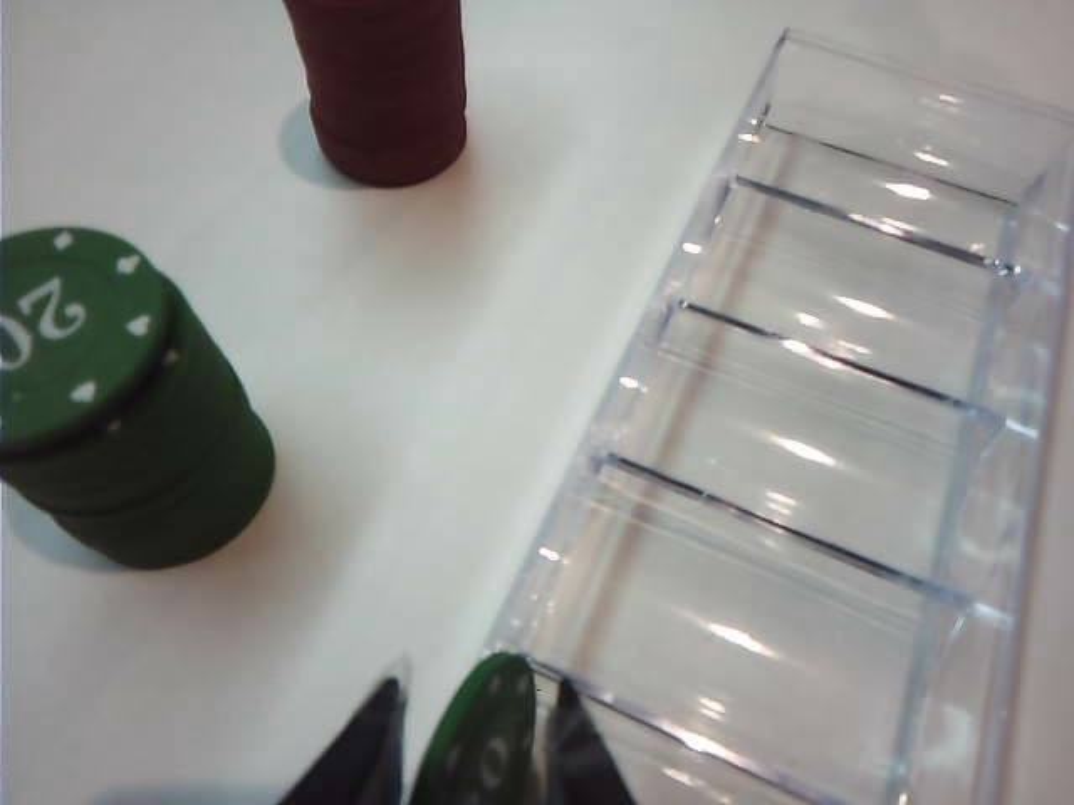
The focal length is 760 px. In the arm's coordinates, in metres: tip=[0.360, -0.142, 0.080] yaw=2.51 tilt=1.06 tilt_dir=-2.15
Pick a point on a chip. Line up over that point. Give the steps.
Chip: at (482, 738)
Spot straight below the gripper: (487, 723)
Error right in the image ≈ -0.001 m
Error up in the image ≈ -0.002 m
Image right, in the arm's axes = (cos(yaw), sin(yaw)) = (cos(2.51), sin(2.51)) = (-0.807, 0.590)
Image up, in the arm's axes = (-sin(yaw), cos(yaw)) = (-0.590, -0.807)
Move = error right * image right + error up * image up = -0.001 * (-0.807, 0.590) + (-0.002) * (-0.590, -0.807) = (0.002, 0.001) m
Goal = tip + move = (0.360, -0.142) + (0.002, 0.001) = (0.362, -0.141) m
Length of the move = sqrt(0.002^2 + 0.001^2) = 0.002 m
Lined up to begin with (within 0.02 m)? 0.002 < 0.02, so yes
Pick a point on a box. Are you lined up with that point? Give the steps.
Box: at (839, 505)
Spot straight below the gripper: (487, 723)
Error right in the image ≈ 0.066 m
Error up in the image ≈ 0.049 m
Image right, in the arm's axes = (cos(yaw), sin(yaw)) = (cos(2.51), sin(2.51)) = (-0.807, 0.590)
Image up, in the arm's axes = (-sin(yaw), cos(yaw)) = (-0.590, -0.807)
Move = error right * image right + error up * image up = 0.066 * (-0.807, 0.590) + 0.049 * (-0.590, -0.807) = (-0.082, -0.001) m
Goal = tip + move = (0.360, -0.142) + (-0.082, -0.001) = (0.278, -0.143) m
Length of the move = sqrt((-0.082)^2 + (-0.001)^2) = 0.082 m
Lined up (within 0.02 m)? 0.082 >= 0.02, so no
